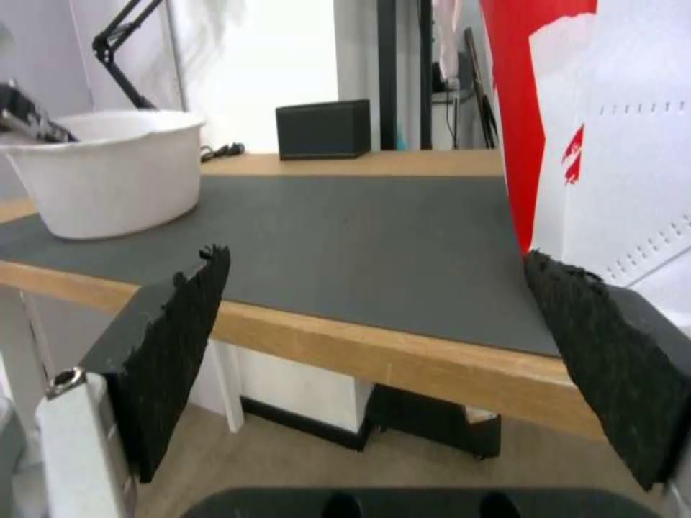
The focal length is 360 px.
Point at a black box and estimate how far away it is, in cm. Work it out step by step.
Pixel: (324, 130)
Opposite edges: (278, 135), (370, 127)
Size in the image = sqrt((370 - 278)^2 + (135 - 127)^2) = 92 px
Actual size: about 22.3 cm
Distance = focal length * actual size / size in the image = 360 * 22.3 / 92 = 87.3 cm
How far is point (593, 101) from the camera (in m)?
0.186
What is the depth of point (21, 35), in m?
1.030
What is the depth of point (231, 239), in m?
0.430
